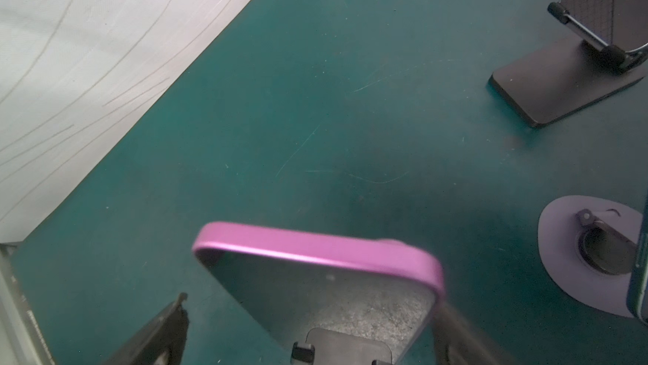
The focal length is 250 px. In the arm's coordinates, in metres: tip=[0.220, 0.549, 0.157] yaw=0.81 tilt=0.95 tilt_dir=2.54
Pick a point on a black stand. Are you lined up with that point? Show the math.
Black stand: at (562, 77)
Where the gripper would land if it went straight down: (341, 310)
Error right in the picture ≈ 0.234 m
Error up in the picture ≈ 0.192 m
Picture right, in the arm's axes = (cos(yaw), sin(yaw)) = (cos(0.81), sin(0.81)) = (0.689, 0.724)
Picture up, in the arm's axes = (-sin(yaw), cos(yaw)) = (-0.724, 0.689)
Move = error right × picture right + error up × picture up = 0.234 × (0.689, 0.724) + 0.192 × (-0.724, 0.689) = (0.022, 0.302) m
Target = tip + move = (0.220, 0.549) + (0.022, 0.302) = (0.242, 0.851) m
Distance to move = √(0.022² + 0.302²) = 0.303 m
Lined up (within 0.02 m)? 0.303 ≥ 0.02, so no
